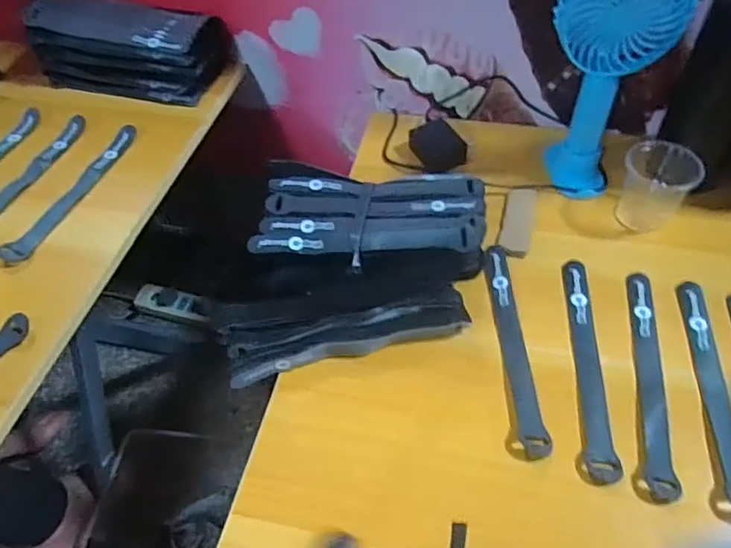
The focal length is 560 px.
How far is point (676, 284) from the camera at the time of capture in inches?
19.90

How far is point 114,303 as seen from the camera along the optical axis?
1.160 meters

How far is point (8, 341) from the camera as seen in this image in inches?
17.92

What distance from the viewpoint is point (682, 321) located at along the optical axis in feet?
1.562

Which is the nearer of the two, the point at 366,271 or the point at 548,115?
the point at 366,271

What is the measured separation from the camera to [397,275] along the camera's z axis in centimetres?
49.5

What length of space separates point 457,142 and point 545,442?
1.158 feet

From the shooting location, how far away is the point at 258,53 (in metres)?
0.758

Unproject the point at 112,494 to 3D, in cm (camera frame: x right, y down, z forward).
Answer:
(-37.7, 33.0, 83.8)

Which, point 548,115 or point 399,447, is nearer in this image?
point 399,447

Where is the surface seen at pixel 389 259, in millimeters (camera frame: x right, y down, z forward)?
(21, -13, 498)

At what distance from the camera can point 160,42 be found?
68.7 cm

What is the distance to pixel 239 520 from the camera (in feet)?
1.259

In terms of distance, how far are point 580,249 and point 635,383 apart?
148 mm

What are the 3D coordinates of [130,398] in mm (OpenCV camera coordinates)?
(-435, 230, 1037)

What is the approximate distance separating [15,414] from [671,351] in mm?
511

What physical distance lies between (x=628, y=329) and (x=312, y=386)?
0.269 meters

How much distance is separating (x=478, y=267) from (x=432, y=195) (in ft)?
0.278

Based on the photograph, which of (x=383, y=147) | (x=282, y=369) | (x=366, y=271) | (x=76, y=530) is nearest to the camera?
(x=282, y=369)

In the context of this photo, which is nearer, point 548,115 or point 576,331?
point 576,331

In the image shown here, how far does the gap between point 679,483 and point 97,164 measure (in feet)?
2.042

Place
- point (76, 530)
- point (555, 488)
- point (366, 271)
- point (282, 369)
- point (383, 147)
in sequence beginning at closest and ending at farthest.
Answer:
point (555, 488)
point (282, 369)
point (366, 271)
point (383, 147)
point (76, 530)

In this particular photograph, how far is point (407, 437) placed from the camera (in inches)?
16.76
